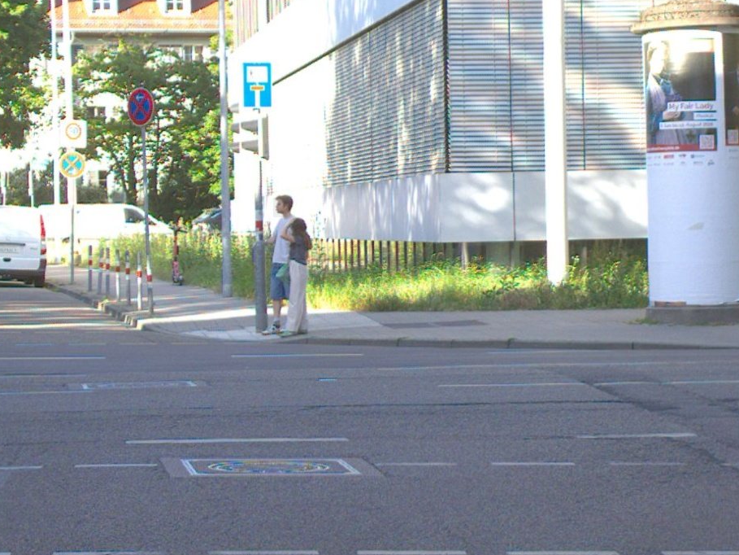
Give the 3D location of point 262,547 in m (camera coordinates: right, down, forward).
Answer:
(-0.50, 1.26, 13.12)

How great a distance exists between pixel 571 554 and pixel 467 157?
3486 cm

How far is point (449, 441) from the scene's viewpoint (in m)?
18.7

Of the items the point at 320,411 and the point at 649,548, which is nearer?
the point at 649,548

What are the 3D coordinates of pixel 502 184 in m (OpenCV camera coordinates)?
(2.23, -1.56, 46.98)

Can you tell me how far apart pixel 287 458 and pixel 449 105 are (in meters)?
32.3

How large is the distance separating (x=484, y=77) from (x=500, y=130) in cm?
92

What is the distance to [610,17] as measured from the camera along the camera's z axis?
47279 mm

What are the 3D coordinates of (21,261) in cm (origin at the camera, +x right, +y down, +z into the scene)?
(-784, -36, 6275)

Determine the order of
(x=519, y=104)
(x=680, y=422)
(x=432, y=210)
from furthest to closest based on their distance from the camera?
(x=432, y=210), (x=519, y=104), (x=680, y=422)

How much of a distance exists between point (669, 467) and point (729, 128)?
64.6 feet

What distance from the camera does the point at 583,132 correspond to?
142 feet

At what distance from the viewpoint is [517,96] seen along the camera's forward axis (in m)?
47.1

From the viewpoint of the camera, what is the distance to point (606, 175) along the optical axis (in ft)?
155

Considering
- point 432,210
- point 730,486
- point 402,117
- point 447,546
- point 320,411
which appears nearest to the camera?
point 447,546

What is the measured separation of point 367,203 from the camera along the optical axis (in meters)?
61.3

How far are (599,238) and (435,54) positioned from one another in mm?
5711

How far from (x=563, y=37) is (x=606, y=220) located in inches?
125

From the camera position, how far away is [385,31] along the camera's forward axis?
191 ft

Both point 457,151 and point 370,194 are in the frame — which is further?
point 370,194

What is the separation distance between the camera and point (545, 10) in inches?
1856

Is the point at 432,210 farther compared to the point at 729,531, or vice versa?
the point at 432,210

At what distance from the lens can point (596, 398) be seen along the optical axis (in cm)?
2260
